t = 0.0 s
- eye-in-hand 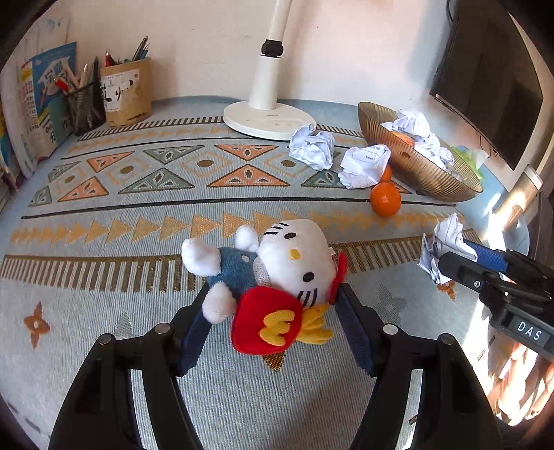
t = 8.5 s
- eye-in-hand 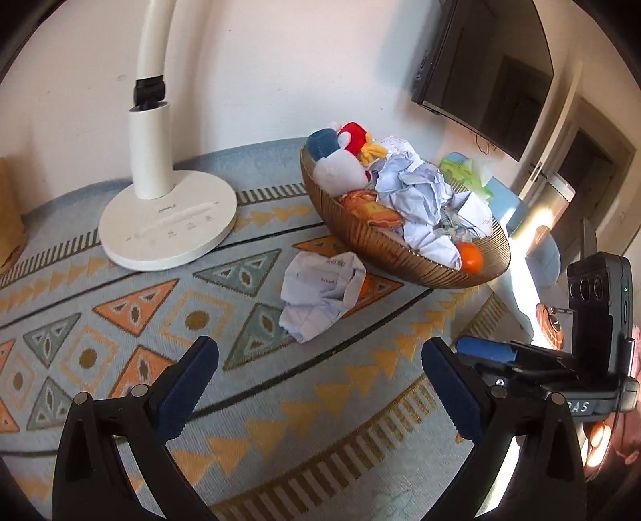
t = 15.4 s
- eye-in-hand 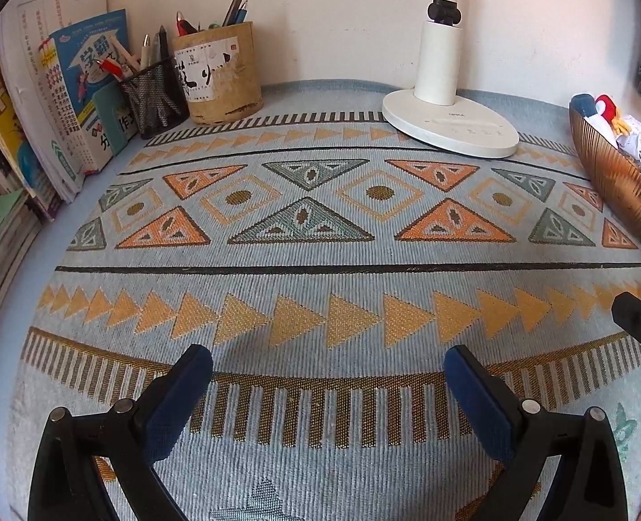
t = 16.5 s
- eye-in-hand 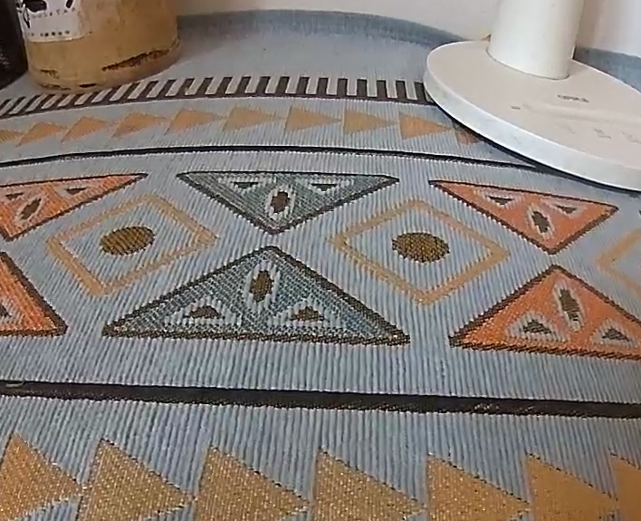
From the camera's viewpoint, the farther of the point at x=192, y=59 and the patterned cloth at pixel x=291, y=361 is the point at x=192, y=59.
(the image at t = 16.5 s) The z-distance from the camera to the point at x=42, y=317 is 6.2 in.
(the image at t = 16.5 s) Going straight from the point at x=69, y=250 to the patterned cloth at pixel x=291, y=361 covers 3.7 in.
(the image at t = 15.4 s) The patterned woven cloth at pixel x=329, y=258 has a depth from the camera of 6.0 in.
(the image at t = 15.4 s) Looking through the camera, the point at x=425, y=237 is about 6.2 in away.
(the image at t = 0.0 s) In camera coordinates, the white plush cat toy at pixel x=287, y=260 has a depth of 4.3 in.
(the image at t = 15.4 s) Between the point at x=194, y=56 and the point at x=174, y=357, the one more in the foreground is the point at x=174, y=357.
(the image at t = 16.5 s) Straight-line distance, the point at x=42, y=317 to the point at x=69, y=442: 2.0 in.
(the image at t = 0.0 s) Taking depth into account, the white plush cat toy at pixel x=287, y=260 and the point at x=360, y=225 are 5.1 in apart.
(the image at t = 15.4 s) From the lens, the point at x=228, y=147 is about 9.7 in away.
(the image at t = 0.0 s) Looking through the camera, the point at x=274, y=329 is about 3.8 in away.
